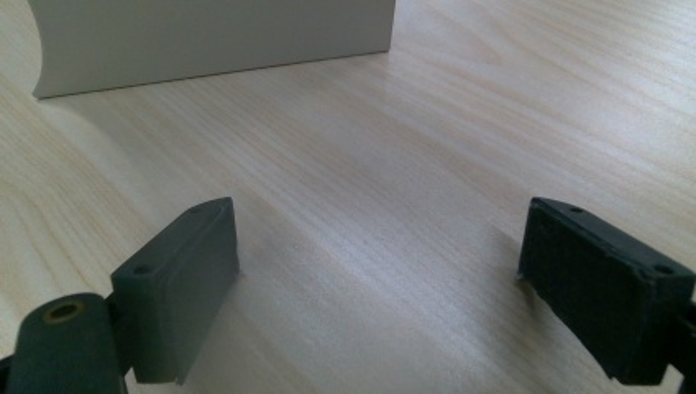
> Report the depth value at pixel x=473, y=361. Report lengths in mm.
About 96 millimetres from the camera.
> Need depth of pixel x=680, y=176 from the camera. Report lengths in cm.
About 12.5 centimetres from the camera.
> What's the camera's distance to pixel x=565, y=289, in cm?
About 7.8 centimetres from the camera.
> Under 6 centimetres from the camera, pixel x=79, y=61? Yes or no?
No.
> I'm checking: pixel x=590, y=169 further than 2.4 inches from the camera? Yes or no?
Yes.
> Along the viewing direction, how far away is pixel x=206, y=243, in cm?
Maybe 7.5 centimetres.
